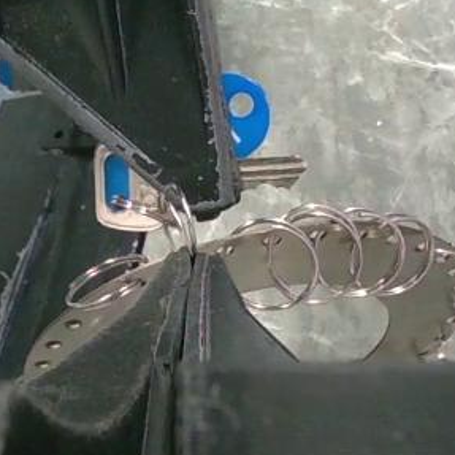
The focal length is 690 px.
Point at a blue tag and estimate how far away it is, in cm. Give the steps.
Location: (238, 84)
Edge pixels: (242, 75), (256, 150)
Size in pixels = √((256 − 242)² + (150 − 75)²) = 76 px
Actual size ≈ 1.9 cm
Distance = focal length × actual size / size in pixels = 690 × 1.9 / 76 = 17.2 cm
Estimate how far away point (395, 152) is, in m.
0.34
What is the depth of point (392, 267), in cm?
19.2
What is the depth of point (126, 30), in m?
0.17
